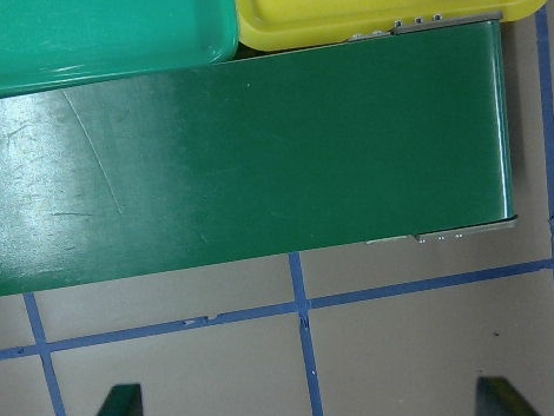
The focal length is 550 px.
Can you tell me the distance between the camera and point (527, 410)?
0.417 feet

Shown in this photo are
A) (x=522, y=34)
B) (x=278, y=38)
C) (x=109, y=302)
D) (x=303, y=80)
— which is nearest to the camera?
(x=303, y=80)

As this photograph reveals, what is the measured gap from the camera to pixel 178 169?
16.12 inches

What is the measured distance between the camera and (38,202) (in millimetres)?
411

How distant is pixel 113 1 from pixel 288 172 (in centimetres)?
20.5

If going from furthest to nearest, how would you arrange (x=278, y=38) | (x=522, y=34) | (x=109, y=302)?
(x=109, y=302)
(x=522, y=34)
(x=278, y=38)

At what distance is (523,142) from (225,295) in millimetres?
299

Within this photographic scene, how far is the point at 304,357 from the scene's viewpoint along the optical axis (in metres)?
0.522

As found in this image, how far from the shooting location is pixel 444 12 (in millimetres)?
439

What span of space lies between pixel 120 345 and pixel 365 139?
0.978ft

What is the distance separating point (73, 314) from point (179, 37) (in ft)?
0.883

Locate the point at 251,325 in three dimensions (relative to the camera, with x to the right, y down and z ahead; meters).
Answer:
(-0.024, 0.110, 0.513)

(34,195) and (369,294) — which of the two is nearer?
(34,195)

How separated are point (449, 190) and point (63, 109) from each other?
29.6 centimetres

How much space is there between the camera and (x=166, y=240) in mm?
419

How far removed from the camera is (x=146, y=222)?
416mm

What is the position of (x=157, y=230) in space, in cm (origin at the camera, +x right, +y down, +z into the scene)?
(-9.2, 1.7, 41.7)

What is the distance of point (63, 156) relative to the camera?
0.405 meters

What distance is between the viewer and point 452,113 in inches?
16.10

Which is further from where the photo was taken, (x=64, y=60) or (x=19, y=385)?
(x=19, y=385)

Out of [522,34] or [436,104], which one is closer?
[436,104]

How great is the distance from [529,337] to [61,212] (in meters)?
0.435

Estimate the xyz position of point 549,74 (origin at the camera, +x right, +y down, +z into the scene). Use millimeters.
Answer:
(235, -115, 473)
